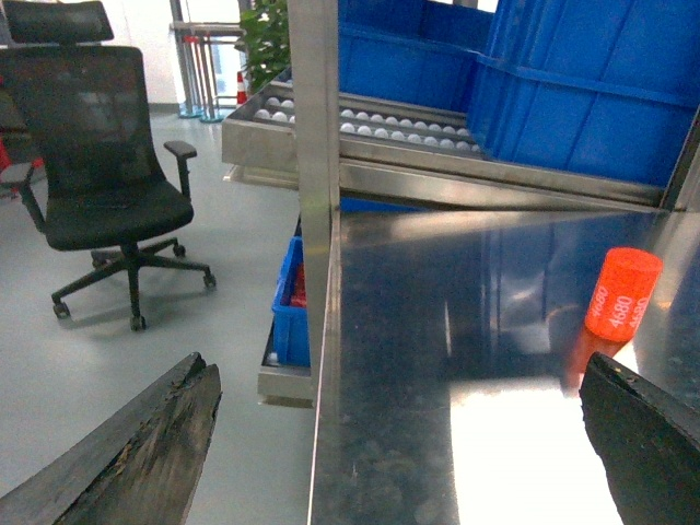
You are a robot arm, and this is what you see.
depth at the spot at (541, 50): 27.7 inches
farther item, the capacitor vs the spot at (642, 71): the spot at (642, 71)
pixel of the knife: not in frame
